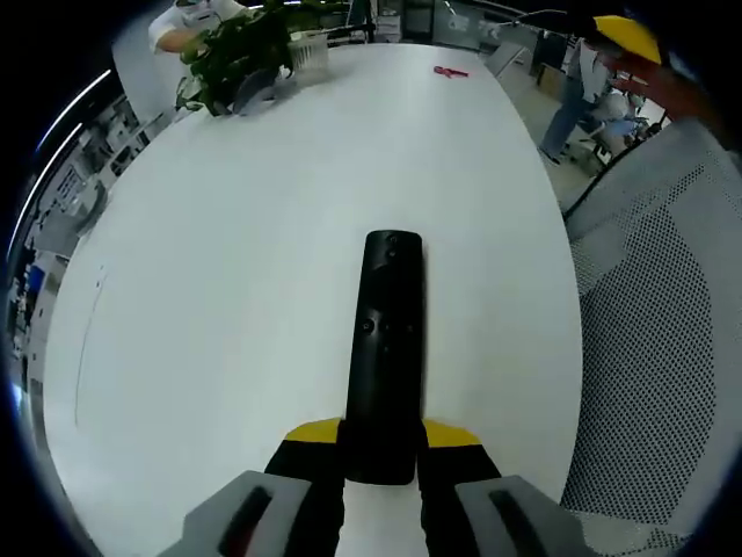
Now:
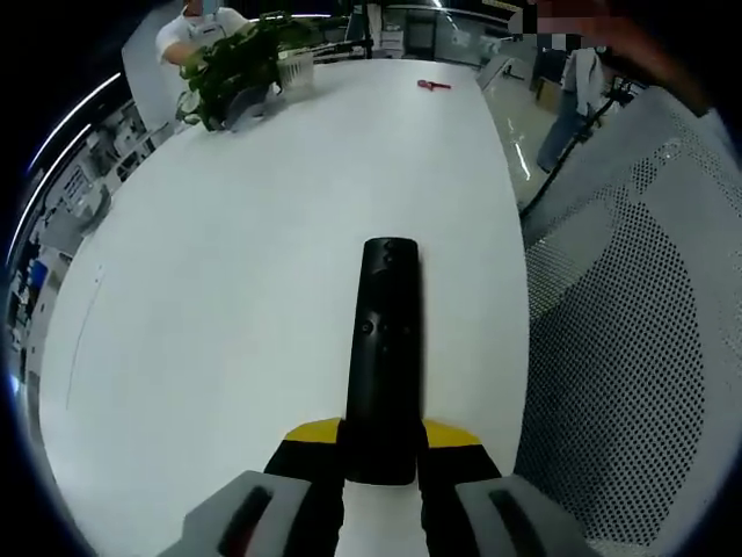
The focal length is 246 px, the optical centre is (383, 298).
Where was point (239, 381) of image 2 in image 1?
[300, 397]
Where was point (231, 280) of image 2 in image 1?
[271, 281]
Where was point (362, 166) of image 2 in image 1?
[401, 155]
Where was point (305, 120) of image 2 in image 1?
[323, 103]
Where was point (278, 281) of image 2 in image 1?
[333, 282]
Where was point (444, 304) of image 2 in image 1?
[508, 304]
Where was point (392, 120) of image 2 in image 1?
[418, 106]
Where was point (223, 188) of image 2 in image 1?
[241, 176]
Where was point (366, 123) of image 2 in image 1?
[393, 109]
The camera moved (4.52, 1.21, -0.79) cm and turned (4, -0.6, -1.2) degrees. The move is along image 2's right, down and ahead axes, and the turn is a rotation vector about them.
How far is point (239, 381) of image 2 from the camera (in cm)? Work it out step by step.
Match in image 1: (300, 397)
Lens distortion: too large to triangulate
Estimated depth ≈ 13.4 cm
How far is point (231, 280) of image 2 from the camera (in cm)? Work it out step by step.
Match in image 1: (271, 281)
Lens distortion: too large to triangulate
Estimated depth ≈ 17.0 cm
